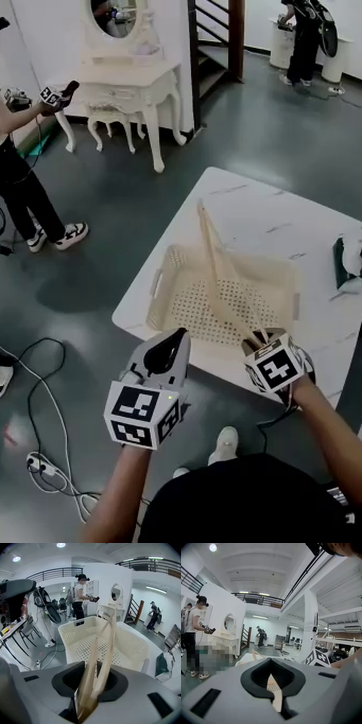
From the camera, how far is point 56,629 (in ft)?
6.14

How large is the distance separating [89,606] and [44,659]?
2.86 metres

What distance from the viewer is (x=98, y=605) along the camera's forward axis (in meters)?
1.97

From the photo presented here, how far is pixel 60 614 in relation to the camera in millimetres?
3439

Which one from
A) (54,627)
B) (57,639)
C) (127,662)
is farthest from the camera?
(54,627)

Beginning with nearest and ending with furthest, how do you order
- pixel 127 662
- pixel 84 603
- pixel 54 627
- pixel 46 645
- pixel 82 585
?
pixel 127 662 → pixel 82 585 → pixel 46 645 → pixel 54 627 → pixel 84 603

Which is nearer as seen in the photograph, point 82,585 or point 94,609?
point 82,585

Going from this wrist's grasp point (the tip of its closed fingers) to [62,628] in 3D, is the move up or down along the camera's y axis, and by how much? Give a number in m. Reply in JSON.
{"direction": "up", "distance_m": 0.082}

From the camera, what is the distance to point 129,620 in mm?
2488

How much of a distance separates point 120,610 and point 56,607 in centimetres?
389.0

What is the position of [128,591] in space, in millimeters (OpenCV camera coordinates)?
(1111, -1235, 1154)

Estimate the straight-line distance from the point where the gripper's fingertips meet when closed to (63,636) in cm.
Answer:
22.8

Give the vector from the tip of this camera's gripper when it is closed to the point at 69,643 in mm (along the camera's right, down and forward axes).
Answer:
(-126, 10, 217)

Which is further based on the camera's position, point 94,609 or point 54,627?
point 94,609

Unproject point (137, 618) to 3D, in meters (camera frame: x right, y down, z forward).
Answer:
(2.529, -0.802, 2.271)

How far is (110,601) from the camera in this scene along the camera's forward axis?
1821 millimetres

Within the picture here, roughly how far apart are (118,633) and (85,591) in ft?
12.62

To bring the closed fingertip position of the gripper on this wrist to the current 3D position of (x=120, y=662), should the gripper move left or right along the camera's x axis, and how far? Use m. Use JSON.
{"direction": "right", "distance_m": 0.167}

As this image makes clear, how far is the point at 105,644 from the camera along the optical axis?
335 mm

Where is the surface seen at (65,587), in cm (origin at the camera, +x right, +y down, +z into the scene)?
(-237.1, -441.4, 393.4)

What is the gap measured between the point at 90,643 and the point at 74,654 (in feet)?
0.38

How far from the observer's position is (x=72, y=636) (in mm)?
319

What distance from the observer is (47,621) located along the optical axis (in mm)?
1014

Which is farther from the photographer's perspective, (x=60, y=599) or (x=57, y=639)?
(x=60, y=599)

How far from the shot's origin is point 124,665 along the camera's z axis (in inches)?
8.68

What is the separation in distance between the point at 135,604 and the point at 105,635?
14.087 ft

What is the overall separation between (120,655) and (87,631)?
0.26 metres
